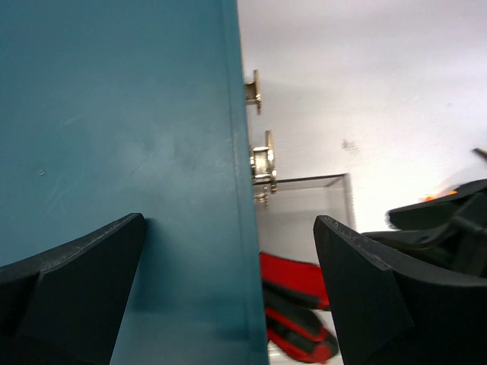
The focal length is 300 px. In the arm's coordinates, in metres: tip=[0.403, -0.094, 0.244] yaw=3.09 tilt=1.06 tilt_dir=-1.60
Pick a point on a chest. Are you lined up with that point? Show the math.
Chest: pixel (114, 114)
Spot straight below the gripper: (229, 220)
Gap right in the picture: about -0.063 m
Gap up in the picture: about 0.058 m
Picture right, in the arm's axes = (cos(yaw), sin(yaw)) = (cos(3.09), sin(3.09)) = (-0.999, 0.052)
Picture up, in the arm's axes = (-sin(yaw), cos(yaw)) = (-0.052, -0.999)
Move = gap right * picture right + gap up * picture up = -0.063 * (-0.999, 0.052) + 0.058 * (-0.052, -0.999) = (0.060, -0.061) m
Goal = tip + move = (0.403, -0.094) + (0.060, -0.061) = (0.463, -0.155) m
Length of the move = sqrt(0.060^2 + (-0.061)^2) = 0.086 m
Lined up (within 0.02 m)? 0.086 >= 0.02, so no
